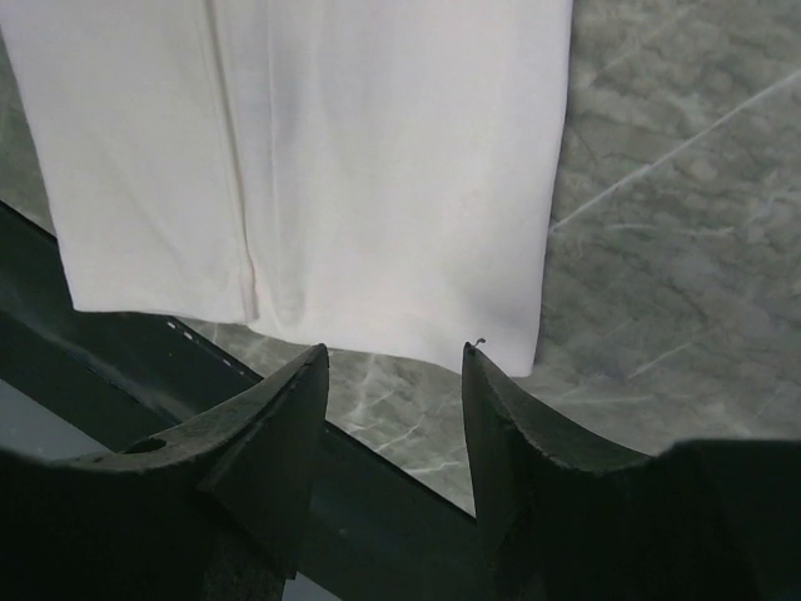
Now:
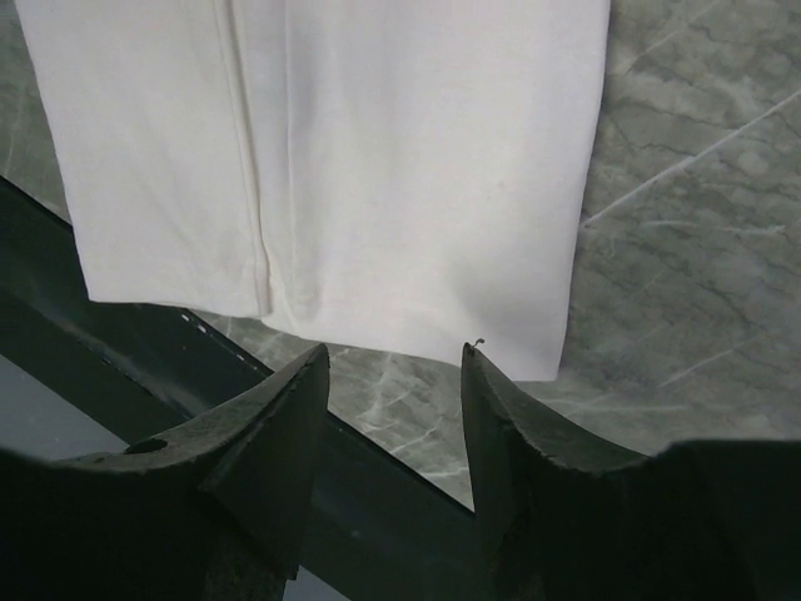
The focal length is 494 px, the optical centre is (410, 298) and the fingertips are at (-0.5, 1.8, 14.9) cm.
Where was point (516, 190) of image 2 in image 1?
[490, 197]
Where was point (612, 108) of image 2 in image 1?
[575, 121]
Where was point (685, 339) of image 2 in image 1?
[649, 334]
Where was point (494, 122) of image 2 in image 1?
[468, 133]
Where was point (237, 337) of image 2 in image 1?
[223, 343]
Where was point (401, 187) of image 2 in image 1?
[381, 196]
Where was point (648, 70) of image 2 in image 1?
[607, 86]
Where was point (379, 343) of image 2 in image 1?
[364, 345]
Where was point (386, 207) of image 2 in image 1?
[367, 215]
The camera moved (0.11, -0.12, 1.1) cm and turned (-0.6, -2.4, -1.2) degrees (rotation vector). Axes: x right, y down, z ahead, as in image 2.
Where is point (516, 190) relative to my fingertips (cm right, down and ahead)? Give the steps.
In image 1: (490, 197)
Lens distortion: small
Corrected for the turn = (490, 197) rotated by (0.6, 2.4, 1.2) degrees = (514, 193)
Shift in y = 193 − 190 = 3 px, too small to triangulate
Depth ≈ 19.6 cm
Right of the camera = (x − centre x) × depth ÷ focal length = (516 − 410) × 19.6 ÷ 494 = 4.2 cm
Down from the camera = (y − centre y) × depth ÷ focal length = (190 − 298) × 19.6 ÷ 494 = -4.3 cm
Offset = (right, down, depth) − fingertips = (4.2, -4.3, 19.6) − (-0.5, 1.8, 14.9) = (4.7, -6.1, 4.7) cm
Would the fingertips close on that exact spot? no
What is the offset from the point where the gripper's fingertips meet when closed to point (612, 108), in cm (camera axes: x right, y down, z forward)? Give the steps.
In image 1: (575, 121)
Lens distortion: small
Corrected for the turn = (575, 121) rotated by (0.6, 2.4, 1.2) degrees = (603, 116)
Shift in x = 603 − 612 = -9 px, too small to triangulate
Depth ≈ 17.5 cm
Right of the camera = (x − centre x) × depth ÷ focal length = (612 − 410) × 17.5 ÷ 494 = 7.2 cm
Down from the camera = (y − centre y) × depth ÷ focal length = (108 − 298) × 17.5 ÷ 494 = -6.7 cm
Offset = (right, down, depth) − fingertips = (7.2, -6.7, 17.5) − (-0.5, 1.8, 14.9) = (7.7, -8.5, 2.6) cm
Would the fingertips close on that exact spot? no
